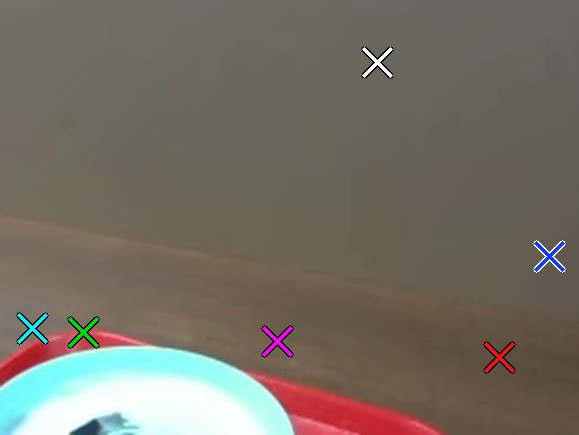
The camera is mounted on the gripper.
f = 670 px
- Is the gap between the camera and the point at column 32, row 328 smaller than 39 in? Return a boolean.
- true
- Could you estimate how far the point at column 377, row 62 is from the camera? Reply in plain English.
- I'd say 22.7 in.
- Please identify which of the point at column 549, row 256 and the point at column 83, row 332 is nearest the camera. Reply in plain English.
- The point at column 83, row 332.
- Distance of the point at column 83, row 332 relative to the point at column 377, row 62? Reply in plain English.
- roughly 12.6 in
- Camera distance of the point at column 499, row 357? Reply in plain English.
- Its depth is about 21.0 in.
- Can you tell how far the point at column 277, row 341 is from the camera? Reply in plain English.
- 20.5 in or so.
